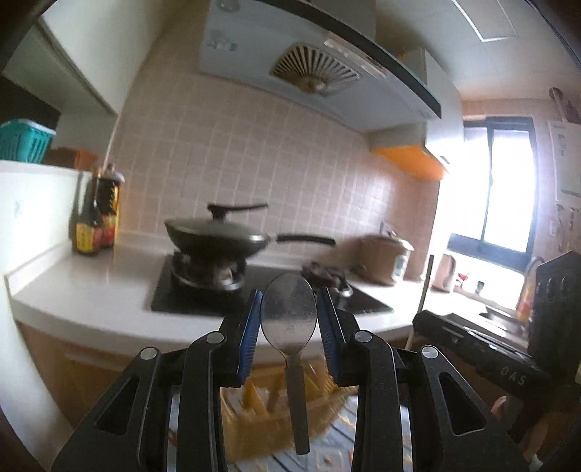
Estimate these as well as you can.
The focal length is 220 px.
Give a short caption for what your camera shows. Robot gripper with a spoon in a kitchen
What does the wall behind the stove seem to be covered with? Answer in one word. Tile
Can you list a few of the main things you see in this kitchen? Lidded pan, stove, range hood, spoon, bottles, window
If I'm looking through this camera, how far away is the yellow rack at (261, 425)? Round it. The camera sees the yellow rack at (261, 425) at a depth of 19 cm.
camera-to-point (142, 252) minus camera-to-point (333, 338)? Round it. The additional distance from the camera to point (142, 252), beyond point (333, 338), is 60 cm.
